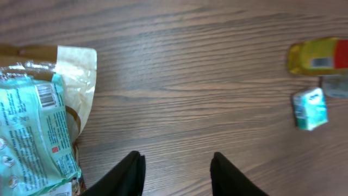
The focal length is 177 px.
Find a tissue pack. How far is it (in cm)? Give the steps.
Pixel: (309, 109)
Opposite edges: (305, 89), (313, 129)
Span in the image = sqrt((313 - 305)^2 + (129 - 89)^2) = 41 px
True span: about 8.0 cm
Distance = focal length * true span / span in the image = 177 * 8.0 / 41 = 34.5 cm
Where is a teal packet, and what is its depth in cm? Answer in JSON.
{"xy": [32, 131], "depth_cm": 17.4}
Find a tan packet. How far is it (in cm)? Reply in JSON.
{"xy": [79, 71], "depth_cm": 21.9}
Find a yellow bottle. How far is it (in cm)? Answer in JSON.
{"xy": [318, 56], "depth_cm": 28.6}
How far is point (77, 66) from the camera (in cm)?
21.8
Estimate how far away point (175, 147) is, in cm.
28.3
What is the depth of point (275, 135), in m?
0.351
